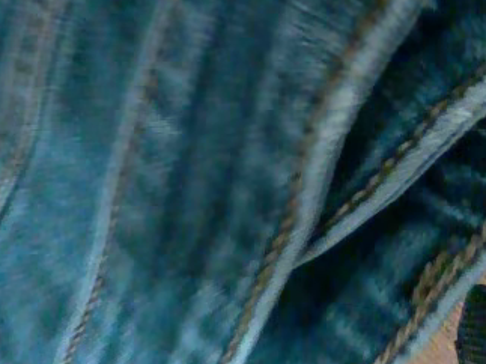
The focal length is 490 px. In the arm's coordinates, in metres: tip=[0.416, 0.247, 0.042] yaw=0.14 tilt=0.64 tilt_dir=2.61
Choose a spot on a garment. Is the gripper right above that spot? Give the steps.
Garment: at (188, 84)
Going straight down, the gripper lands at: (226, 313)
Gap right in the image ≈ 0.003 m
Gap up in the image ≈ 0.044 m
Image right, in the arm's axes = (cos(yaw), sin(yaw)) = (cos(0.14), sin(0.14)) = (0.990, 0.140)
Image up, in the arm's axes = (-sin(yaw), cos(yaw)) = (-0.140, 0.990)
Move = gap right × image right + gap up × image up = 0.003 × (0.990, 0.140) + 0.044 × (-0.140, 0.990) = (-0.003, 0.044) m
Goal = tip + move = (0.416, 0.247) + (-0.003, 0.044) = (0.413, 0.291) m
Distance to move = √((-0.003)² + 0.044²) = 0.044 m
Lined up (within 0.02 m)? 0.044 ≥ 0.02, so no
